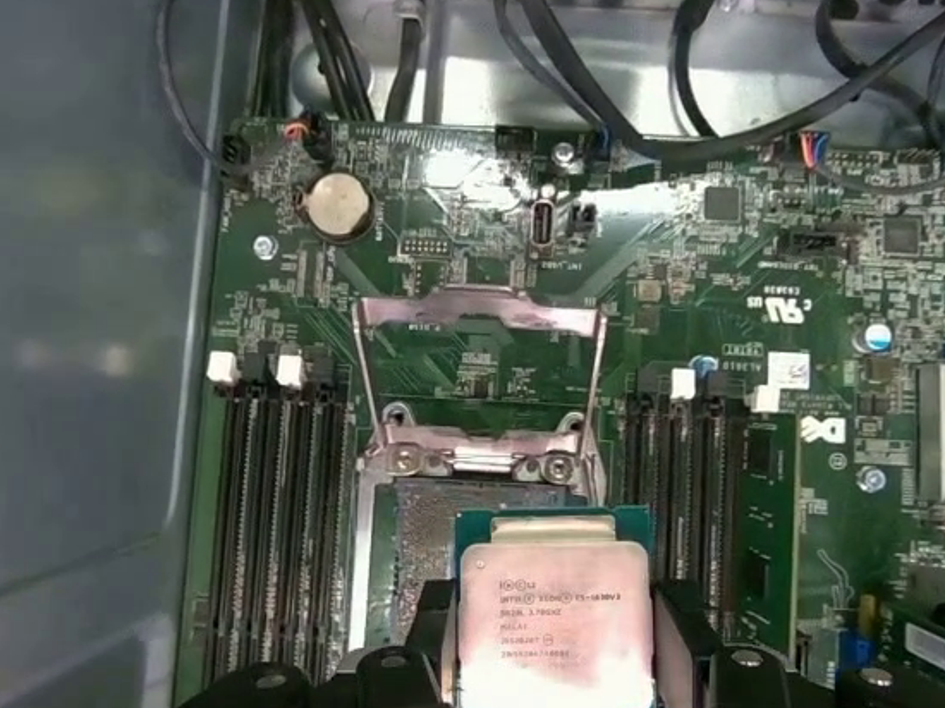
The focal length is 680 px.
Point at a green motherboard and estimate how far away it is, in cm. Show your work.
Location: (803, 296)
Edges: (204, 409), (918, 434)
Apparent span = √((918 − 204)² + (434 − 409)²) = 714 px
True span ≈ 22.6 cm
Depth = focal length × true span / apparent span = 680 × 22.6 / 714 = 21.5 cm
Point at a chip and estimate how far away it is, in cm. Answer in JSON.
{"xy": [719, 200], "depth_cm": 22.1}
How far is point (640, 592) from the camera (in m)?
0.152
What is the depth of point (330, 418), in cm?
21.3
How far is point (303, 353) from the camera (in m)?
0.217
